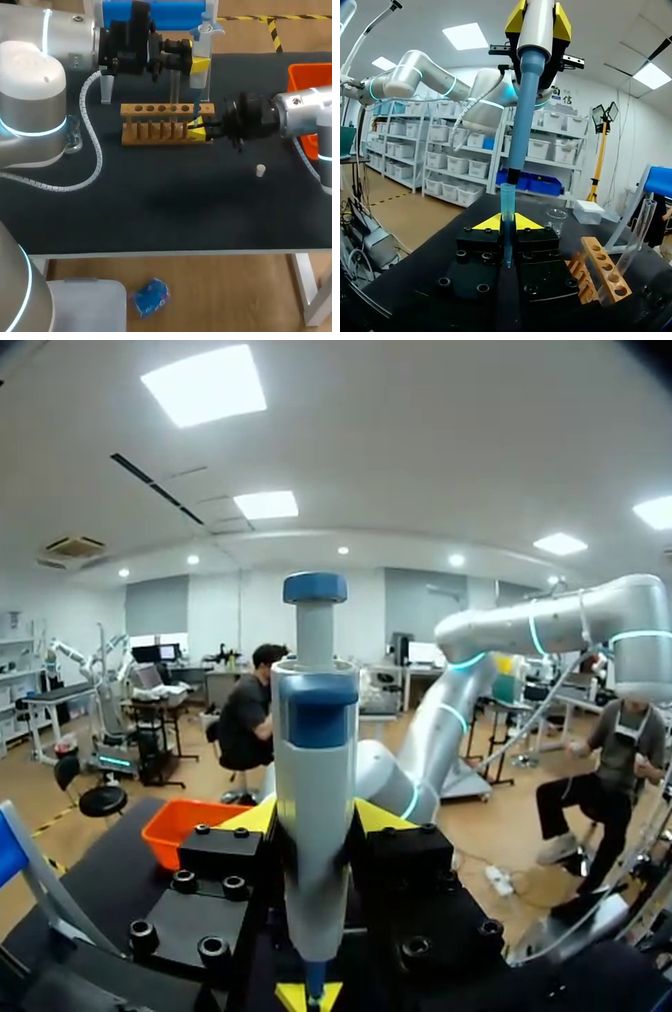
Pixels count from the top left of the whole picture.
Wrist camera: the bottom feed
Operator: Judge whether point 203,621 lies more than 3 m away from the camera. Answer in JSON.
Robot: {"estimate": true}
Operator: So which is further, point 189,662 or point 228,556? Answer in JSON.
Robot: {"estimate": "point 189,662"}
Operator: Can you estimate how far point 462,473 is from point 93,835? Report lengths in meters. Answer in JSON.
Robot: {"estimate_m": 3.92}
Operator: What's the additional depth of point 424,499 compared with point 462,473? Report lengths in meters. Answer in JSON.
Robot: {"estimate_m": 0.65}
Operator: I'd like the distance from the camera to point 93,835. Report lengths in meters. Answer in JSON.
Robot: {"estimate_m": 1.25}
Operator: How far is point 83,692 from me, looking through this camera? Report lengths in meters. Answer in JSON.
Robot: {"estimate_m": 2.37}
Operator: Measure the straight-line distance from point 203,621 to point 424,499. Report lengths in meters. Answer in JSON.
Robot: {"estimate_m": 4.34}
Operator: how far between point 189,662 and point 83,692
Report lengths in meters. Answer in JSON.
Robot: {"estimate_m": 2.78}
